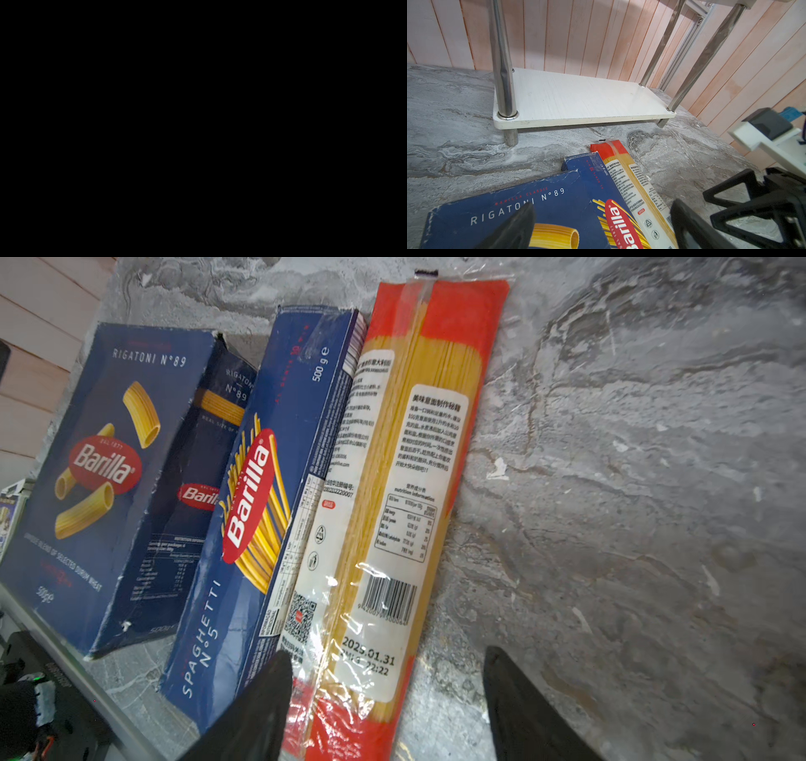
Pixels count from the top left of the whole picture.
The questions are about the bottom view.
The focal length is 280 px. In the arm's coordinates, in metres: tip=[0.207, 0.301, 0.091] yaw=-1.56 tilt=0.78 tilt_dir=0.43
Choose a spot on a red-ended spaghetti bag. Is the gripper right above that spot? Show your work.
Red-ended spaghetti bag: pixel (409, 475)
Going straight down, the gripper lands at: (431, 626)
Offset right in the picture ~ -0.002 m
Offset up in the picture ~ 0.078 m
Picture right, in the arm's axes = (cos(yaw), sin(yaw)) = (cos(-1.56), sin(-1.56)) = (0.011, -1.000)
Picture up, in the arm's axes = (-sin(yaw), cos(yaw)) = (1.000, 0.011)
Move = offset right * picture right + offset up * picture up = -0.002 * (0.011, -1.000) + 0.078 * (1.000, 0.011) = (0.078, 0.003) m
New position = tip + move = (0.207, 0.301) + (0.078, 0.003) = (0.285, 0.304) m
Length of the move = sqrt(0.078**2 + 0.003**2) = 0.078 m
Lined up (within 0.02 m)? 0.078 >= 0.02, so no
